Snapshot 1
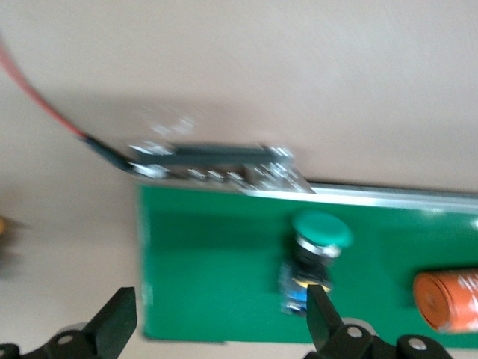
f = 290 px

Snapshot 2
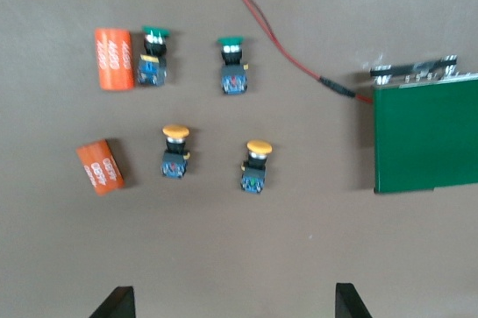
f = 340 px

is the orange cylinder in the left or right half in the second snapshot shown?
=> left
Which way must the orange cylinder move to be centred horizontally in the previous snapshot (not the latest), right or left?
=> left
